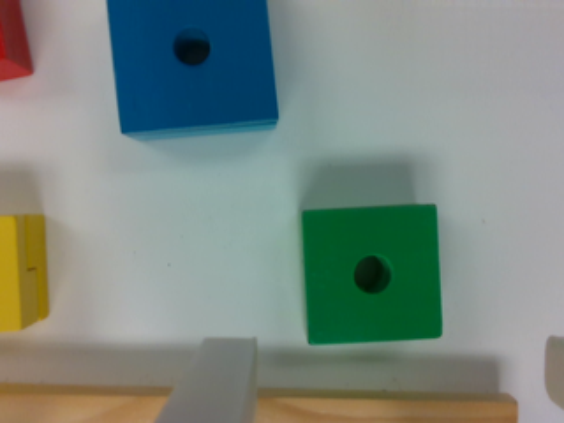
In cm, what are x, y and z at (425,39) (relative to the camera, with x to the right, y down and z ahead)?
(7.0, -8.4, 26.9)

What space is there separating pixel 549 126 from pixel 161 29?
192mm

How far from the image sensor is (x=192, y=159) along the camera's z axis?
0.872 feet

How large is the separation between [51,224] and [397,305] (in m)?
0.168

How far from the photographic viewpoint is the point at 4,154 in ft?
0.863

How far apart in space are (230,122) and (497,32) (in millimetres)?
142

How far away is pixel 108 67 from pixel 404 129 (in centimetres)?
14.8

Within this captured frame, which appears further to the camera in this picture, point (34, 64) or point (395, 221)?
point (34, 64)

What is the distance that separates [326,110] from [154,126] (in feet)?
0.279

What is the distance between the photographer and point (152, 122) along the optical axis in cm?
23.6

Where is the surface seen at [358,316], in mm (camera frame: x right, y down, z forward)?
(33, 47, 239)

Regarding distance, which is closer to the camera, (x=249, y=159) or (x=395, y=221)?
(x=395, y=221)

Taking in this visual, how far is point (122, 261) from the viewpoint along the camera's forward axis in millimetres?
265

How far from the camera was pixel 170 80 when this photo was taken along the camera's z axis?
0.235 metres

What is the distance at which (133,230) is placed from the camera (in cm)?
26.5

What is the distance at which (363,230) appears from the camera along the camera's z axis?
23.8cm

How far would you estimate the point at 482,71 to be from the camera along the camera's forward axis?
0.885ft

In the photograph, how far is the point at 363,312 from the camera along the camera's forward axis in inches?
9.40

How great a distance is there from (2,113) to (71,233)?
66 mm

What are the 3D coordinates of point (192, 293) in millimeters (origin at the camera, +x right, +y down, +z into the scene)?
(-45, 41, 267)
